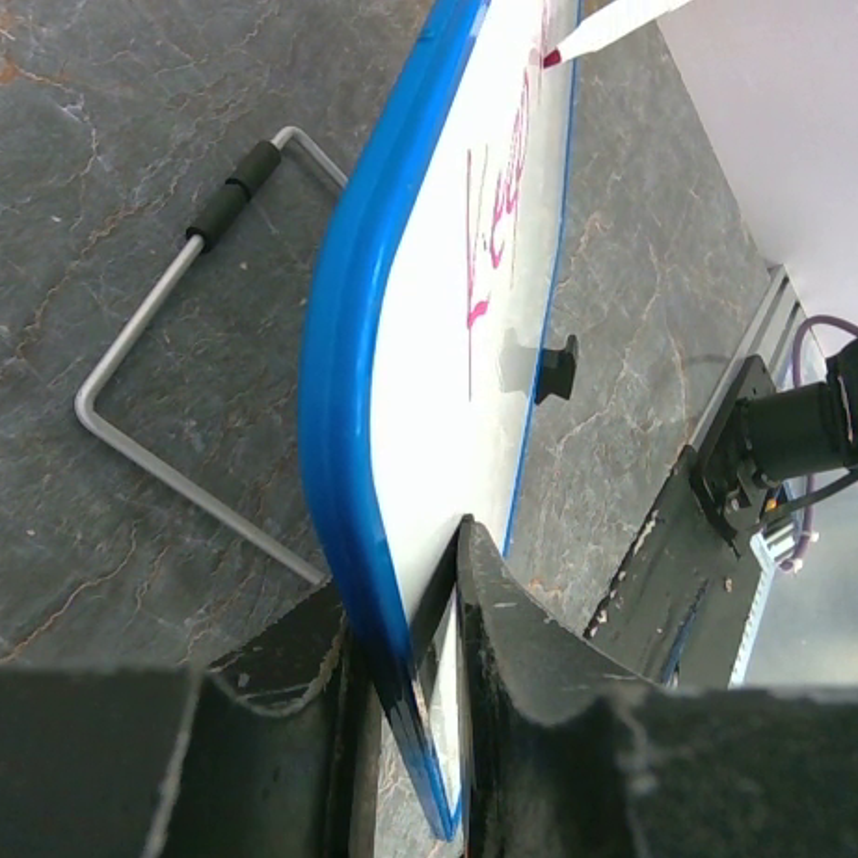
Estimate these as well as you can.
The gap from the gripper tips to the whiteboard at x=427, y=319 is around 7.5 cm.
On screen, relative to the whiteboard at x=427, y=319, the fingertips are lower.
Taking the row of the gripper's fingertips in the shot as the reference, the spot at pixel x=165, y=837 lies below it.
